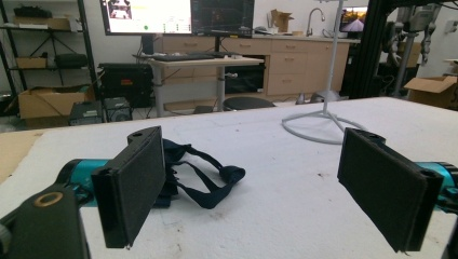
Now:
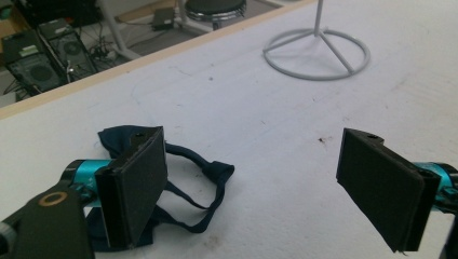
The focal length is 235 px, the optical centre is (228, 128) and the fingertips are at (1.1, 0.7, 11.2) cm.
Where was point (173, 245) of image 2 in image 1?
[185, 212]
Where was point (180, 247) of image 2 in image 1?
[190, 214]
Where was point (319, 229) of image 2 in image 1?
[308, 224]
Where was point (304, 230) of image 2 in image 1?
[295, 222]
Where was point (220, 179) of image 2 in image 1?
[233, 175]
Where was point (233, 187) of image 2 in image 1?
[240, 189]
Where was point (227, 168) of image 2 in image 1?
[239, 169]
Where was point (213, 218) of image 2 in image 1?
[221, 202]
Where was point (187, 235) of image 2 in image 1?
[197, 208]
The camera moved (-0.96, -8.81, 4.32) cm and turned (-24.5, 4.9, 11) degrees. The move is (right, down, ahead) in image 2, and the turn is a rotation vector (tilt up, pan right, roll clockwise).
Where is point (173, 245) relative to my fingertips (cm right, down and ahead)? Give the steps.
Same point in image 1: (185, 212)
Lens distortion: small
Without the rotation = (185, 212) rotated by (24.5, -4.9, -11) degrees = (174, 117)
Parallax in y = 117 − 245 = -128 px
Pixels from centre = 117 − 128 = -11 px
Depth = (focal length × move down − pixels from centre × move ahead) ÷ parallax = (235 × (-8.81) − (-11) × 4.32) ÷ (-128) = (-2070.35 − (-47.52)) ÷ (-128) = -2022.83 ÷ (-128) = 15.8 cm
Right of the camera = (x − centre x) × depth ÷ focal length = (173 − 228) × 15.8 ÷ 235 = -3.7 cm
Down from the camera = (y − centre y) × depth ÷ focal length = (245 − 128) × 15.8 ÷ 235 = 7.9 cm
Offset = (right, down, depth) − fingertips = (-3.7, 7.9, 15.8) − (1.1, 0.7, 11.2) = (-4.8, 7.2, 4.6) cm
Between the fingers? no
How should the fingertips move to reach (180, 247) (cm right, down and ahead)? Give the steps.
Same point in image 1: (190, 214)
Lens distortion: small
Without the rotation = (190, 214) rotated by (24.5, -4.9, -11) degrees = (179, 118)
Parallax in y = 118 − 247 = -129 px
Pixels from centre = 118 − 128 = -10 px
Depth = (focal length × move down − pixels from centre × move ahead) ÷ parallax = (235 × (-8.81) − (-10) × 4.32) ÷ (-129) = (-2070.35 − (-43.2)) ÷ (-129) = -2027.15 ÷ (-129) = 15.7 cm
Right of the camera = (x − centre x) × depth ÷ focal length = (180 − 228) × 15.7 ÷ 235 = -3.2 cm
Down from the camera = (y − centre y) × depth ÷ focal length = (247 − 128) × 15.7 ÷ 235 = 8.0 cm
Offset = (right, down, depth) − fingertips = (-3.2, 8.0, 15.7) − (1.1, 0.7, 11.2) = (-4.3, 7.3, 4.5) cm
Between the fingers? no
